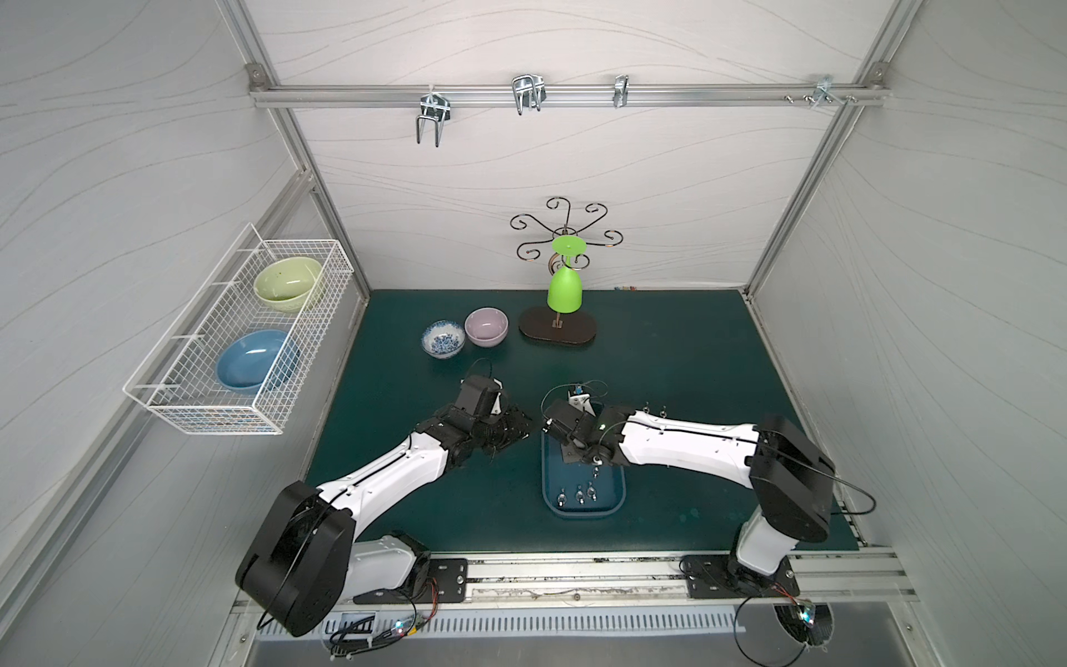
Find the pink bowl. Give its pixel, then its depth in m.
(487, 327), 1.103 m
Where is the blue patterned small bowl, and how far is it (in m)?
(441, 340), 1.103 m
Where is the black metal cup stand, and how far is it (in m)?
(563, 320), 1.137 m
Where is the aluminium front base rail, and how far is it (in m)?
(662, 576), 0.772 m
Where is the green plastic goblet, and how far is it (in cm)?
(565, 284), 92.7 cm
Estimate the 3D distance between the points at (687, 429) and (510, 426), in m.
0.343
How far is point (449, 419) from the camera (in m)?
0.682
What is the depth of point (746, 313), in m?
1.198
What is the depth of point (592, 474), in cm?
86.9
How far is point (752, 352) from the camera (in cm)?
112.4
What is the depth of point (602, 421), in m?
0.626
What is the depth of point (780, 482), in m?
0.445
